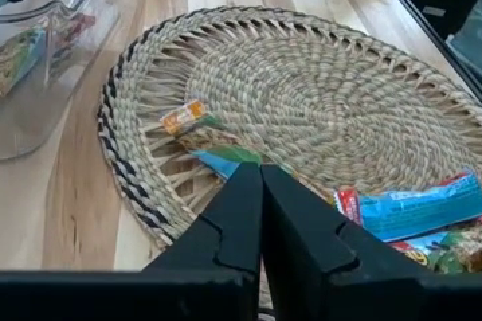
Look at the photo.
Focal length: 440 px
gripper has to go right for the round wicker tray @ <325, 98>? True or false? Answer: true
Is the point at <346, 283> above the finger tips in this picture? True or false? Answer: false
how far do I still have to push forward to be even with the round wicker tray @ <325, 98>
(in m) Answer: 0.272 m
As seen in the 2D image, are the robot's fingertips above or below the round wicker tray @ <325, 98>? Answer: below
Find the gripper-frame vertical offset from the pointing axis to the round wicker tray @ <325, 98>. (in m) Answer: 0.066 m down
